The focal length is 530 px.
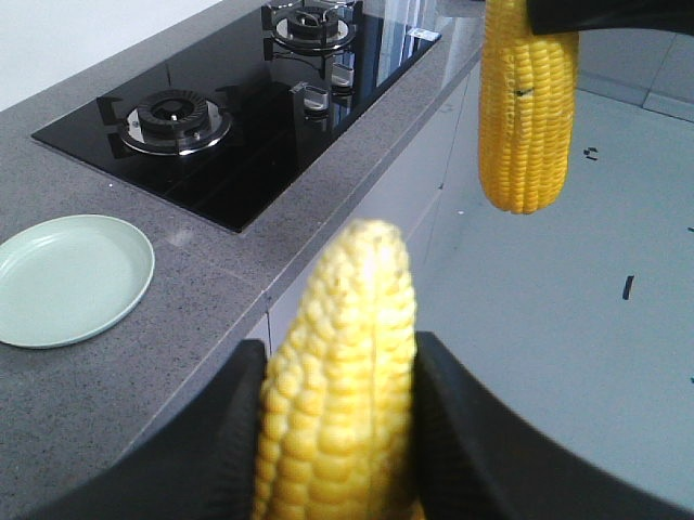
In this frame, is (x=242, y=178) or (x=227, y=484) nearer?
(x=227, y=484)

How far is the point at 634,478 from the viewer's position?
1290mm

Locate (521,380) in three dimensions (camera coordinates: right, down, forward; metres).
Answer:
(0.511, 0.396, 1.476)

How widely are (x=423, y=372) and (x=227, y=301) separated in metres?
0.54

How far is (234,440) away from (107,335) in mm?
557

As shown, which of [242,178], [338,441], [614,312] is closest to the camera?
[338,441]

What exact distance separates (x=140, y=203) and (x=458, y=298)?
1.16 meters

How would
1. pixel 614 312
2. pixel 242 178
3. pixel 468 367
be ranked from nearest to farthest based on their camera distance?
pixel 242 178
pixel 468 367
pixel 614 312

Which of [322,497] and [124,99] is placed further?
[124,99]

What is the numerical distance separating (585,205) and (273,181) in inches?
63.01

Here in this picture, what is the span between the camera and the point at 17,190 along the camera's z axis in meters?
0.74

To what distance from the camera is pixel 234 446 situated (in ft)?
0.26

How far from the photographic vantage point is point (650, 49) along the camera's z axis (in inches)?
89.90

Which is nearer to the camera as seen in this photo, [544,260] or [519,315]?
[519,315]

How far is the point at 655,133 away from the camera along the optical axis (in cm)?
235.3

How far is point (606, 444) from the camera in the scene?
1.36m

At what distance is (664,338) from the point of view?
5.250 ft

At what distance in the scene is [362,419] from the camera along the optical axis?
8.4cm

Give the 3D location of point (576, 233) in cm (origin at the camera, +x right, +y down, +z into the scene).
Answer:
(85.1, -1.1, 189.6)

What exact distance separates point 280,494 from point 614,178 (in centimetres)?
232.4

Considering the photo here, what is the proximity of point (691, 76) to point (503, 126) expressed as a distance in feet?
8.18

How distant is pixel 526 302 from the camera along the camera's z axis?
1.67 m

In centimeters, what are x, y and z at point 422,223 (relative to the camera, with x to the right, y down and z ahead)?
(21.7, -3.2, 131.8)
